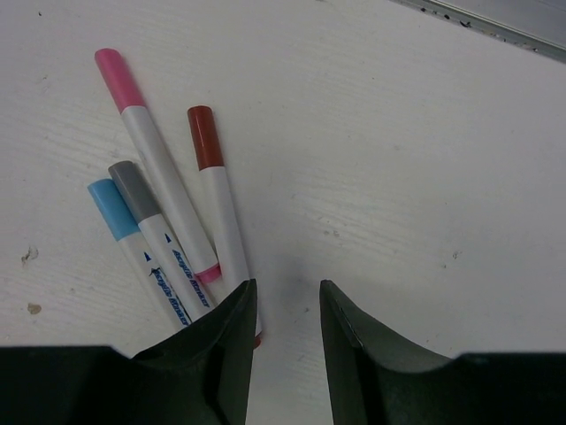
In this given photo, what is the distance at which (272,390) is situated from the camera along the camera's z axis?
0.603 feet

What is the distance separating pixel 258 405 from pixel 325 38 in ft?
0.638

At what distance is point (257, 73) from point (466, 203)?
128 millimetres

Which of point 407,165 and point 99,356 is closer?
point 99,356

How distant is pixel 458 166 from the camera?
0.183 metres

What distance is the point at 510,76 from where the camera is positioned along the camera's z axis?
0.599ft

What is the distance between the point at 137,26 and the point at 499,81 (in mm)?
188

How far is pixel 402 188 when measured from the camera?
0.597 feet

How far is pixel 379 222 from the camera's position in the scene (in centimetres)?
18.2

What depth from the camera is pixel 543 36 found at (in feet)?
0.614

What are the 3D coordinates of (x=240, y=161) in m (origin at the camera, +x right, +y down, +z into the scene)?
(-0.025, -0.029, 0.176)

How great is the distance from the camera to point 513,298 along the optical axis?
0.189 meters

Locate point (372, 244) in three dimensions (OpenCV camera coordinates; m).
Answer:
(0.043, 0.014, 0.183)

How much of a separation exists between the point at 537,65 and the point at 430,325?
0.150 meters

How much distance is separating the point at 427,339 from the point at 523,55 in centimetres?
16.0

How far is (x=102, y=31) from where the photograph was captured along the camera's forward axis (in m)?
0.170

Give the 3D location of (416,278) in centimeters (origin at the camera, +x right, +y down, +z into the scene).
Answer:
(6.8, 3.2, 18.5)

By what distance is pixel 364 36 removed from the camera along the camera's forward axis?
177 mm

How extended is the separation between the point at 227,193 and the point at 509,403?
0.152 metres

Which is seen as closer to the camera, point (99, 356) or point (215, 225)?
point (99, 356)
